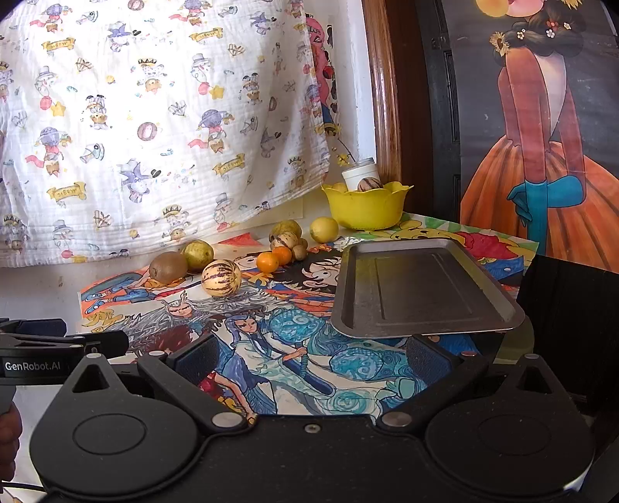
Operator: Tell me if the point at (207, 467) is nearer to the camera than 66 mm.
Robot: Yes
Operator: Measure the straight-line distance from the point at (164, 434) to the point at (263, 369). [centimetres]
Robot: Just about 19.7 cm.
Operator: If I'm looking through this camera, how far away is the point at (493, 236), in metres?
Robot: That's 0.548 m.
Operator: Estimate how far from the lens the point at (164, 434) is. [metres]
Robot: Looks like 0.047 m.
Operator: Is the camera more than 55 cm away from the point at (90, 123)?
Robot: No
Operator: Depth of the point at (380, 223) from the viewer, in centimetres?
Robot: It's roughly 61.9 cm from the lens.
